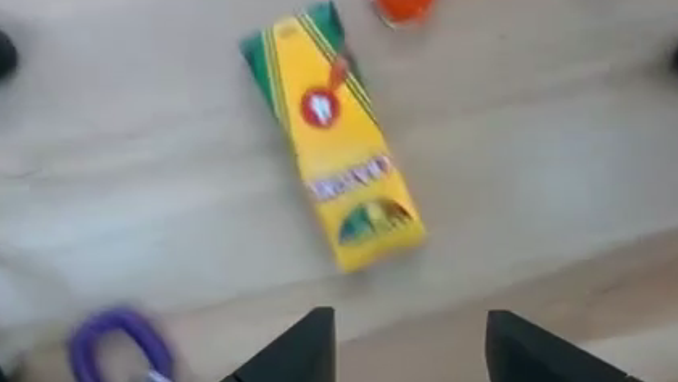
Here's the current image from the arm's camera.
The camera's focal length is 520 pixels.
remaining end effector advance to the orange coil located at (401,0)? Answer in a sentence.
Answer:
Moving straight along its axis, the tool tip reaches the level of the orange coil located at (401,0) after 4.8in.
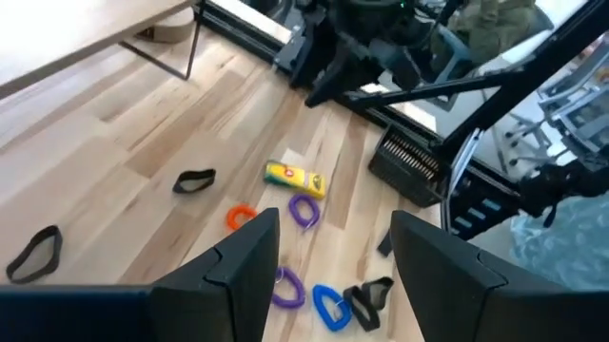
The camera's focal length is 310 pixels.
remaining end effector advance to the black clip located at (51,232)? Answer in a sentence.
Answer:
Moving straight along its axis, the tool tip reaches the level of the black clip located at (51,232) after 6.3in.
